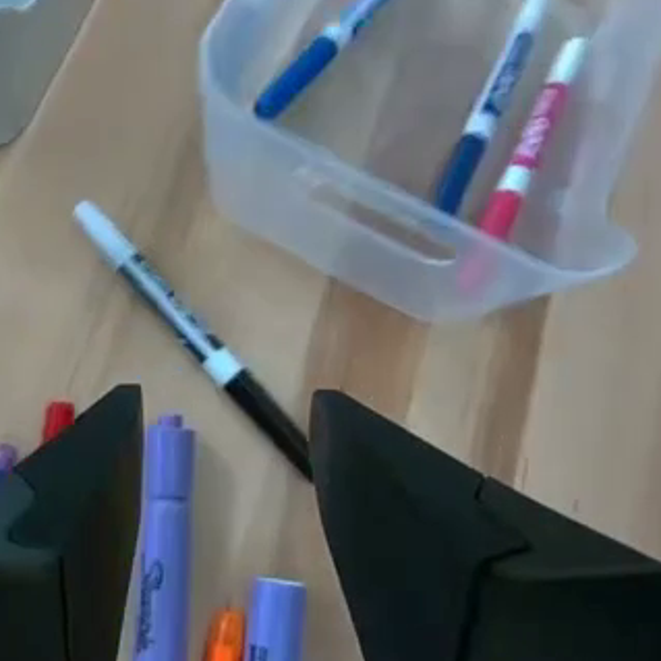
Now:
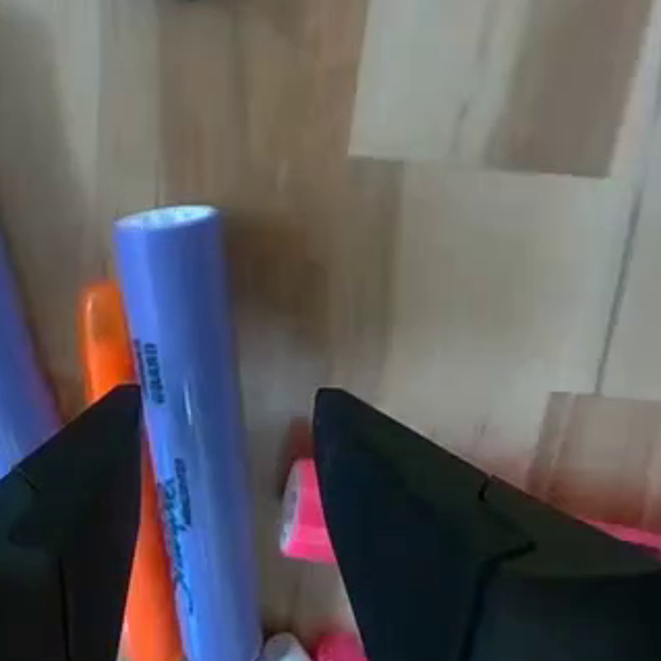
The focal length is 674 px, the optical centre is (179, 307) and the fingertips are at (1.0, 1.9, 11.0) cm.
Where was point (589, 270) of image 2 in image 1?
out of view
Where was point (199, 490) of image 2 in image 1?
out of view
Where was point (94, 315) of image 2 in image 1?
[225, 631]
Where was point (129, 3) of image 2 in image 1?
[277, 475]
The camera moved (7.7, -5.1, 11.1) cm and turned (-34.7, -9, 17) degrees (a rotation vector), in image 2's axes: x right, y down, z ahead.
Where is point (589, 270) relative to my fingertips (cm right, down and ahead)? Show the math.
Same point in image 1: out of view, so can't triangulate
Depth: about 11.8 cm
Right of the camera = (x - centre x) * depth / focal length = (589 - 179) * 11.8 / 674 = 7.2 cm
Down from the camera = (y - centre y) * depth / focal length = (270 - 307) * 11.8 / 674 = -0.6 cm
From the fingertips = (right, down, depth) - fingertips = (7.2, -0.6, 11.8) - (1.0, 1.9, 11.0) = (6.2, -2.5, 0.8) cm
Between the fingers? no
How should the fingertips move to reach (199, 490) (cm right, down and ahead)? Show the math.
Same point in image 1: out of view, so can't triangulate
Depth: about 11.9 cm
Right of the camera = (x - centre x) * depth / focal length = (199 - 179) * 11.9 / 674 = 0.4 cm
Down from the camera = (y - centre y) * depth / focal length = (490 - 307) * 11.9 / 674 = 3.2 cm
From the fingertips = (right, down, depth) - fingertips = (0.4, 3.2, 11.9) - (1.0, 1.9, 11.0) = (-0.6, 1.3, 0.9) cm
Between the fingers? maybe
